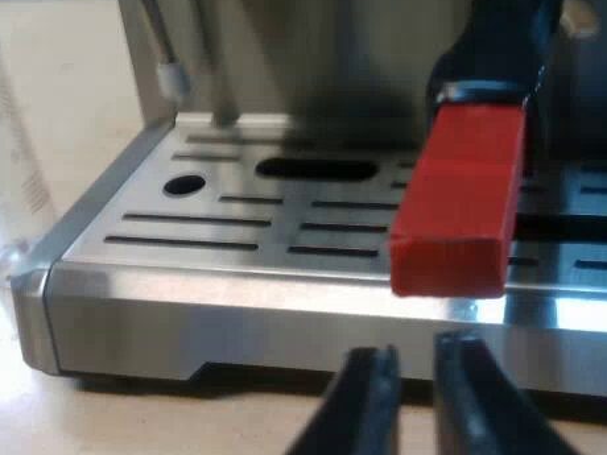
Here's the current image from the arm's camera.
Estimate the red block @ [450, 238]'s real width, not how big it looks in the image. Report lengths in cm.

2.1

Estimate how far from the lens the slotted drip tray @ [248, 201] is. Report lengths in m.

0.344

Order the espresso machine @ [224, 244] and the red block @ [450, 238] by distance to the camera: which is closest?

red block

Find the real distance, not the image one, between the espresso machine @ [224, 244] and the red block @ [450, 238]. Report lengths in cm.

19.5

